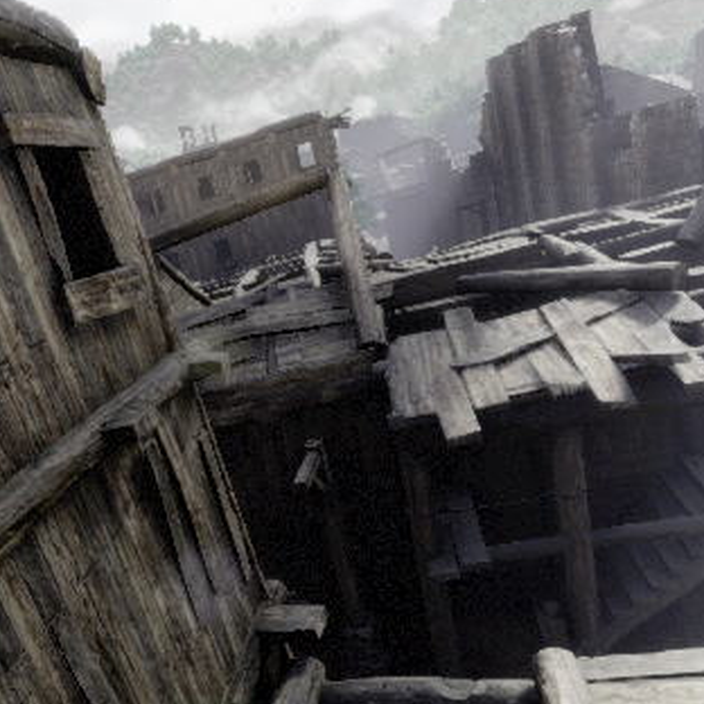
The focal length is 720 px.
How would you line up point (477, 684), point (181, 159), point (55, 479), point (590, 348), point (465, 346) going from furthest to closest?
point (181, 159)
point (465, 346)
point (590, 348)
point (477, 684)
point (55, 479)

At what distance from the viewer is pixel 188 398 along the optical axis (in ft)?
21.4

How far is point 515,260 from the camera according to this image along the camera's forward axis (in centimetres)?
1984

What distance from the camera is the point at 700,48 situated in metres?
60.8

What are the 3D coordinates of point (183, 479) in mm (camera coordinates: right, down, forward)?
(-1439, 1087, 5904)

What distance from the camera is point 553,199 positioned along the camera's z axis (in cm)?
3396

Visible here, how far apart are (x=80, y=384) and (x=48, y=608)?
162 cm

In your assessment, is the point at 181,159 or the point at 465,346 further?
the point at 181,159

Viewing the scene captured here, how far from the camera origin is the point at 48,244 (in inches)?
188

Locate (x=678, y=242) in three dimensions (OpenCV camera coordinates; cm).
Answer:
(604, -194, 1582)

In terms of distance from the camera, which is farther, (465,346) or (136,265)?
(465,346)

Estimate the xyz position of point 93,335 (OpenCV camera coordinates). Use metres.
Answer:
(-1.92, -0.13, 5.15)

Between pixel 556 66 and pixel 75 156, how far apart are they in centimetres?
2941

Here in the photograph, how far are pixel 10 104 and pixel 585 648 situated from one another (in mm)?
11827

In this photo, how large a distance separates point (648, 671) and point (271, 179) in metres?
28.7

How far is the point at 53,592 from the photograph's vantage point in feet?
12.5

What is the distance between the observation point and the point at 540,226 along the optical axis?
21859mm

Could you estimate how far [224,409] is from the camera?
13876 mm

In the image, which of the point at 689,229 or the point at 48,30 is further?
the point at 689,229

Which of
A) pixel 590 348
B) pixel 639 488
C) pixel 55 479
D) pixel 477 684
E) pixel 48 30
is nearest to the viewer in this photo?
pixel 55 479

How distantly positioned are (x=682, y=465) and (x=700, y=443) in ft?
1.67

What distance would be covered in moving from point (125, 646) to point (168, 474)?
163 cm

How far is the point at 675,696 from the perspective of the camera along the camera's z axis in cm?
596
